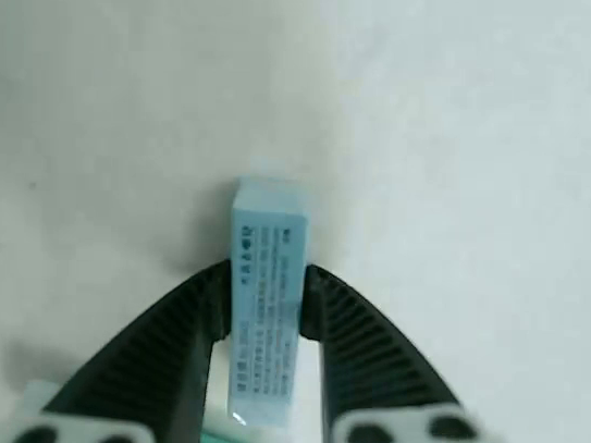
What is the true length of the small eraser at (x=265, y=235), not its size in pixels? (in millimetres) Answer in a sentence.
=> The object referred to as the small eraser at (x=265, y=235) is roughly 75 millimetres long.
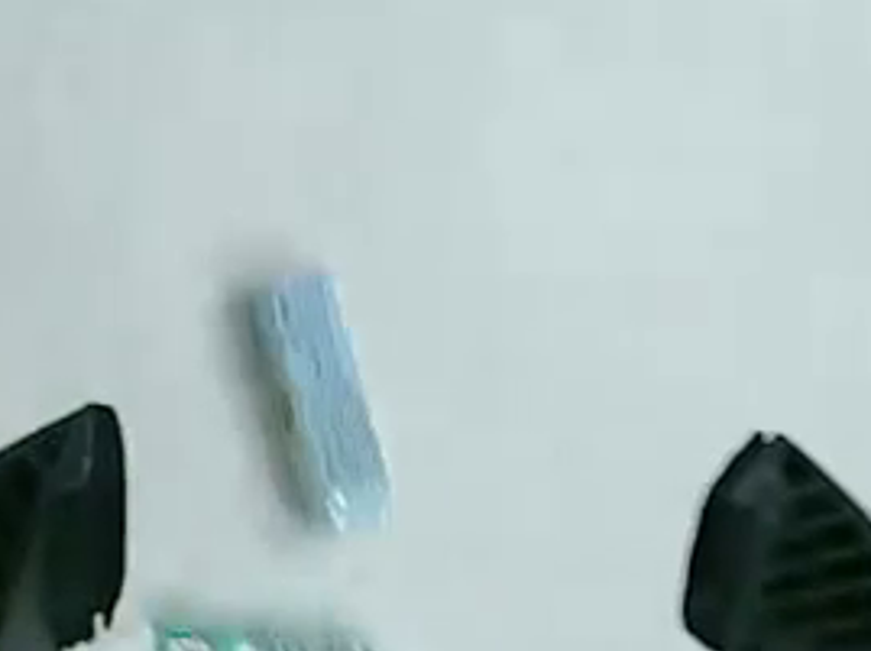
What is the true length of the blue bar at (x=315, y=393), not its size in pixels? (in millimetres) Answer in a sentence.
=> The object referred to as the blue bar at (x=315, y=393) is roughly 60 millimetres long.
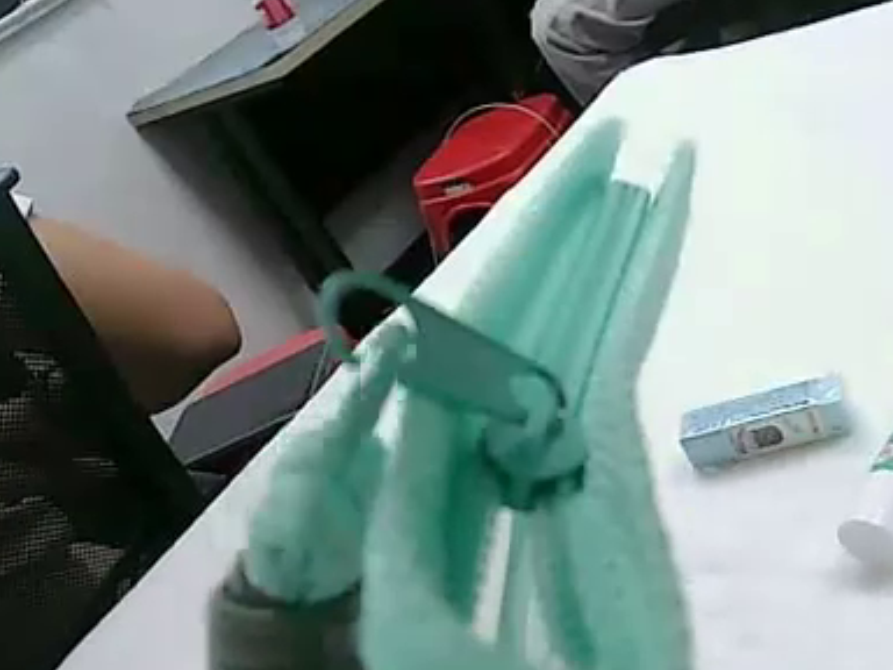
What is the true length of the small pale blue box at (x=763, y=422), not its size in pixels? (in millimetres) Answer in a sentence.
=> The object referred to as the small pale blue box at (x=763, y=422) is roughly 56 millimetres long.
